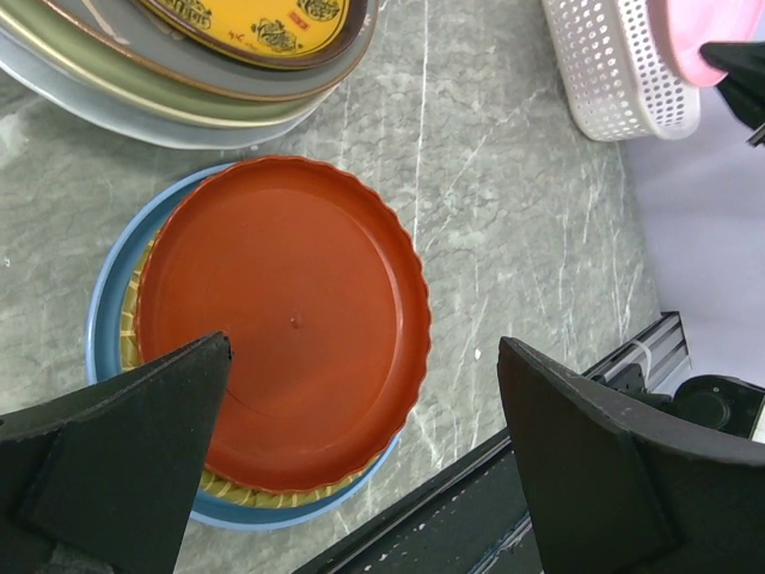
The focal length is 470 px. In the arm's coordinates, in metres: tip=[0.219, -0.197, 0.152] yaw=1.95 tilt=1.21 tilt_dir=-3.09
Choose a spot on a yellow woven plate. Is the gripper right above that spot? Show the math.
Yellow woven plate: pixel (219, 487)
Where the gripper would land: (203, 361)
Offset right in the picture ≈ 0.000 m
Offset up in the picture ≈ -0.059 m
Picture right, in the arm's axes = (cos(yaw), sin(yaw)) = (cos(1.95), sin(1.95)) = (-0.370, 0.929)
Picture up, in the arm's axes = (-sin(yaw), cos(yaw)) = (-0.929, -0.370)
Move = offset right × picture right + offset up × picture up = 0.000 × (-0.370, 0.929) + (-0.059) × (-0.929, -0.370) = (0.055, 0.022) m
New position = tip + move = (0.219, -0.197) + (0.055, 0.022) = (0.274, -0.175) m
Length of the move = √(0.055² + 0.022²) = 0.059 m
Lined up (within 0.02 m)? 0.059 ≥ 0.02, so no
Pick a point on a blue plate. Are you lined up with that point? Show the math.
Blue plate: pixel (210, 511)
Where the gripper would land: (203, 361)
Offset right in the picture ≈ 0.001 m
Offset up in the picture ≈ -0.073 m
Picture right, in the arm's axes = (cos(yaw), sin(yaw)) = (cos(1.95), sin(1.95)) = (-0.370, 0.929)
Picture up, in the arm's axes = (-sin(yaw), cos(yaw)) = (-0.929, -0.370)
Move = offset right × picture right + offset up × picture up = 0.001 × (-0.370, 0.929) + (-0.073) × (-0.929, -0.370) = (0.067, 0.028) m
New position = tip + move = (0.219, -0.197) + (0.067, 0.028) = (0.286, -0.169) m
Length of the move = √(0.067² + 0.028²) = 0.073 m
Lined up (within 0.02 m)? 0.073 ≥ 0.02, so no
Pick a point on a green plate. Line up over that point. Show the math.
Green plate: pixel (30, 20)
Where the gripper would land: (203, 361)
Offset right in the picture ≈ -0.097 m
Offset up in the picture ≈ 0.112 m
Picture right, in the arm's axes = (cos(yaw), sin(yaw)) = (cos(1.95), sin(1.95)) = (-0.370, 0.929)
Picture up, in the arm's axes = (-sin(yaw), cos(yaw)) = (-0.929, -0.370)
Move = offset right × picture right + offset up × picture up = -0.097 × (-0.370, 0.929) + 0.112 × (-0.929, -0.370) = (-0.068, -0.132) m
New position = tip + move = (0.219, -0.197) + (-0.068, -0.132) = (0.151, -0.329) m
Length of the move = √((-0.068)² + (-0.132)²) = 0.148 m
Lined up before moving (within 0.02 m)? 0.148 ≥ 0.02, so no
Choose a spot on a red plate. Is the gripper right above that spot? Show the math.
Red plate: pixel (285, 256)
Where the gripper would land: (203, 361)
Offset right in the picture ≈ 0.027 m
Offset up in the picture ≈ 0.057 m
Picture right, in the arm's axes = (cos(yaw), sin(yaw)) = (cos(1.95), sin(1.95)) = (-0.370, 0.929)
Picture up, in the arm's axes = (-sin(yaw), cos(yaw)) = (-0.929, -0.370)
Move = offset right × picture right + offset up × picture up = 0.027 × (-0.370, 0.929) + 0.057 × (-0.929, -0.370) = (-0.063, 0.004) m
New position = tip + move = (0.219, -0.197) + (-0.063, 0.004) = (0.156, -0.193) m
Length of the move = √((-0.063)² + 0.004²) = 0.063 m
Lined up (within 0.02 m)? 0.063 ≥ 0.02, so no
